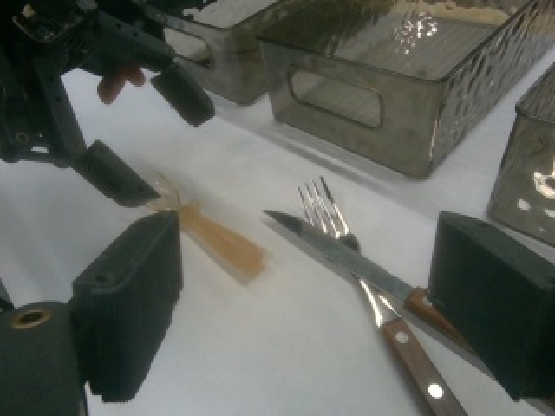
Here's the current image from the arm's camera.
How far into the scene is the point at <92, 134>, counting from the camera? 37.6 cm
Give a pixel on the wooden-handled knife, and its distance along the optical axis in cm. <339, 252>, 22.8 cm
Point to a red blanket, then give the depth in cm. Not in view
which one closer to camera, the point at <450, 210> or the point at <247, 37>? The point at <450, 210>
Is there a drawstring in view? No
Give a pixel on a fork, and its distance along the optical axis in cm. <325, 212>, 25.7 cm
